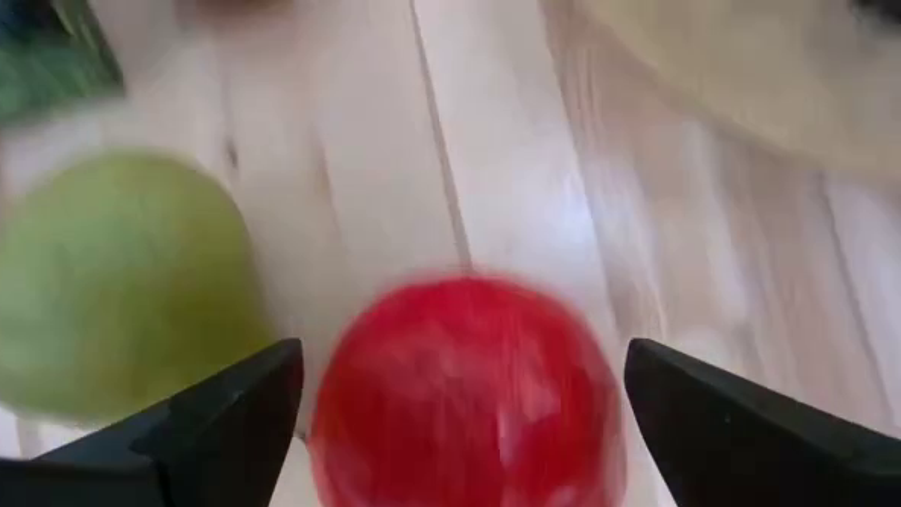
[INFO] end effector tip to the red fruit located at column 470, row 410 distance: 1.1 centimeters.
